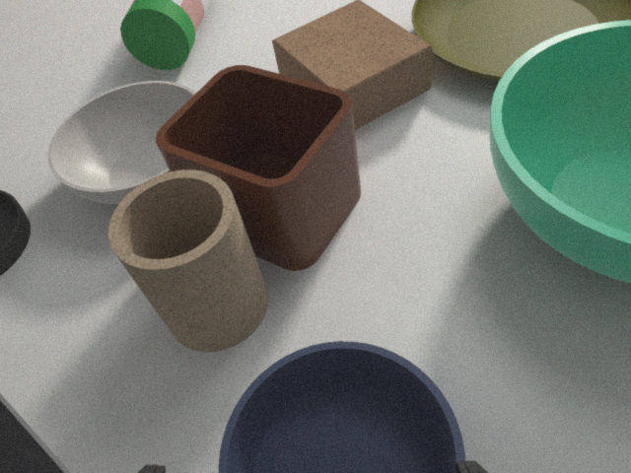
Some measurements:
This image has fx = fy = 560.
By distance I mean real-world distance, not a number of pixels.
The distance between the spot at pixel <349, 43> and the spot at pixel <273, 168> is 3.3 inches.
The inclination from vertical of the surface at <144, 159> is 90 degrees.
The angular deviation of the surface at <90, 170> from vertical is 48 degrees.
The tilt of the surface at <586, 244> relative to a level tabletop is 83 degrees.
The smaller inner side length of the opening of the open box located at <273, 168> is 2.1 inches.
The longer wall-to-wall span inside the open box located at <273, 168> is 2.5 inches.
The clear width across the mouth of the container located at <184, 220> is 1.5 inches.
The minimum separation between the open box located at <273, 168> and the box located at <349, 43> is 1.0 inches.
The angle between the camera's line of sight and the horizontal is 51 degrees.
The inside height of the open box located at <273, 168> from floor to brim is 2.1 inches.
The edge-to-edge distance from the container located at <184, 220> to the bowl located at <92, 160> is 1.5 inches.
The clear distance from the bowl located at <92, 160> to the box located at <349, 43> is 2.2 inches.
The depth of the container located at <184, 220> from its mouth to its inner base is 2.3 inches.
